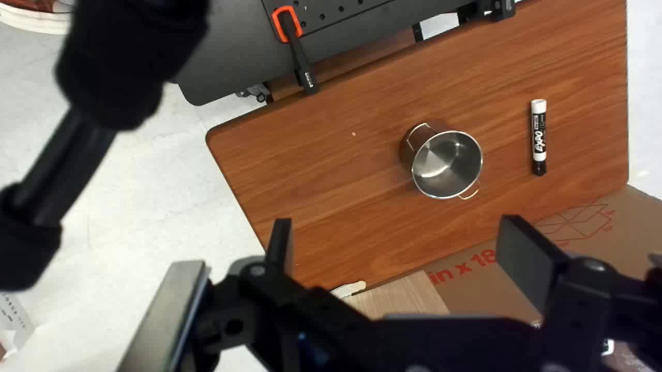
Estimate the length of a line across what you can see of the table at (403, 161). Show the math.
Real size ≈ 60.8 cm
Edge pixels: (249, 221), (625, 76)
Size in the image = sqrt((625 - 249)^2 + (221 - 76)^2) = 403 px
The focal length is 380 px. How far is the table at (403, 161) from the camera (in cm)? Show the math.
Depth = focal length * real size / size in the image = 380 * 60.8 / 403 = 57.3 cm
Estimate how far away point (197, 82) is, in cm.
49.1
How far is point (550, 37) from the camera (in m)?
0.53
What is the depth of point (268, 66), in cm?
49.4
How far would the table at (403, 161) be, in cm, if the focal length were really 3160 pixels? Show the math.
Depth = focal length * real size / size in the image = 3160 * 60.8 / 403 = 476.7 cm
